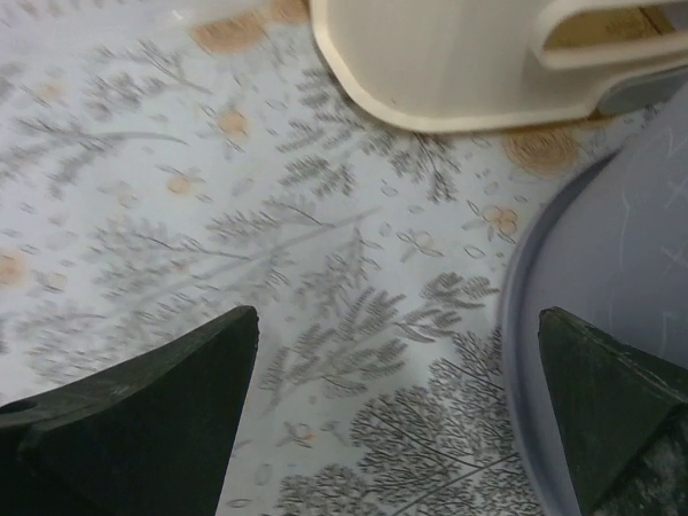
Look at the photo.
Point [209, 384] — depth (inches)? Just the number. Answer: 4.6
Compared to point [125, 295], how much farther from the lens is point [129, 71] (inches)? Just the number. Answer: 2.0
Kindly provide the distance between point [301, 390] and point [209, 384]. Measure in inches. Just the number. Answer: 3.4
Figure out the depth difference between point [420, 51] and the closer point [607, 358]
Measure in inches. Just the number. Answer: 4.4
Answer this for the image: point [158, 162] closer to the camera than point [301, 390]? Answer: nope
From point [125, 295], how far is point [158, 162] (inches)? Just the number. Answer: 2.6
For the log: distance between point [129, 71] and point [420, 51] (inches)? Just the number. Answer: 6.1
